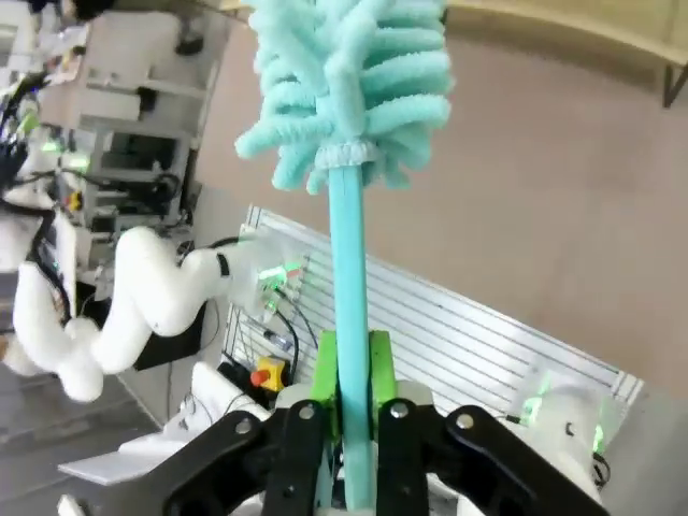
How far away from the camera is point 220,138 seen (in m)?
0.893

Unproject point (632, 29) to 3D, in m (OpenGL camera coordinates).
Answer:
(0.330, 0.269, -0.290)

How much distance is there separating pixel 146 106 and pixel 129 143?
2.038 feet

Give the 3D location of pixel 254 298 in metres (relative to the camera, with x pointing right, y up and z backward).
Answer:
(-0.222, -0.081, -0.945)

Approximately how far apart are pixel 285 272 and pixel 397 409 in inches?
34.76

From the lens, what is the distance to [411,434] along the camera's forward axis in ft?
0.310

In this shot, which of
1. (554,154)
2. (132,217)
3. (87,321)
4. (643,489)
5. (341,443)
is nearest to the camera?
(341,443)

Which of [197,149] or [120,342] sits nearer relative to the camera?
[120,342]

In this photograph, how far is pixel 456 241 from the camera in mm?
606

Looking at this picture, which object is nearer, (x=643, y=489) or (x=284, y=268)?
(x=284, y=268)

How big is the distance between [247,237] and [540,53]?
838 millimetres

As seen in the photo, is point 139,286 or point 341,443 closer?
point 341,443

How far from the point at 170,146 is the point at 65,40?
0.981 m

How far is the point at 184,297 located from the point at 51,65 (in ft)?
7.299

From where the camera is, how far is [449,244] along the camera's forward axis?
61.2 centimetres

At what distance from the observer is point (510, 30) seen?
50.8cm

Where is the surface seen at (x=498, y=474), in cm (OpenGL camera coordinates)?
(3.8, -5.1, -8.0)

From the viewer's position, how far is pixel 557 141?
498 millimetres

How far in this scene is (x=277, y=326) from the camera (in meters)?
1.007

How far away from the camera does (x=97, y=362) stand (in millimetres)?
768

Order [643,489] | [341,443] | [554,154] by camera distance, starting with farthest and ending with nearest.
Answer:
1. [643,489]
2. [554,154]
3. [341,443]

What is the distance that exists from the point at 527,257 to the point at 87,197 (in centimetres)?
207.2

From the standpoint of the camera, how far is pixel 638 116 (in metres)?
0.420
